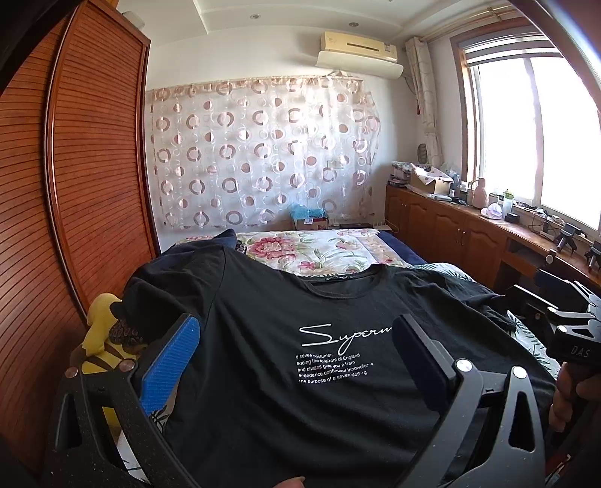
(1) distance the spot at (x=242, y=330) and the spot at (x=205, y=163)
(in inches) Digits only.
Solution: 77.8
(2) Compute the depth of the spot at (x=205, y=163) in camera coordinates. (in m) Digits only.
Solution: 1.873
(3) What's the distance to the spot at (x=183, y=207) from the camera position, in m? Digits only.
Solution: 2.004
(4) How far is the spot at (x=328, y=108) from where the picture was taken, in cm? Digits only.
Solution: 180.1
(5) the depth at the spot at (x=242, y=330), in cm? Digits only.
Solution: 27.4
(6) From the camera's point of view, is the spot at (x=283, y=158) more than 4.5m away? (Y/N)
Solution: N
